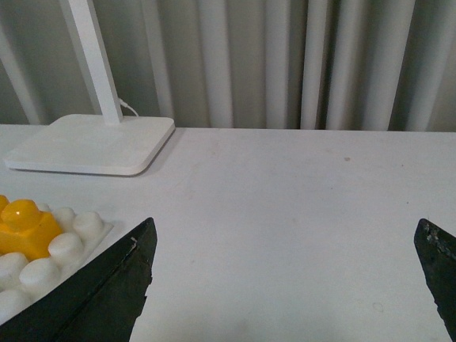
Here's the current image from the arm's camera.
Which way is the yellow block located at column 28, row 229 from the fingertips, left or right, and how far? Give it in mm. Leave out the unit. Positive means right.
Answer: -195
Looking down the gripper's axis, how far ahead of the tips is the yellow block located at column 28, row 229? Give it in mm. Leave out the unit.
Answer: 117
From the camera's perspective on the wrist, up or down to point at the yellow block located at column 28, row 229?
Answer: down
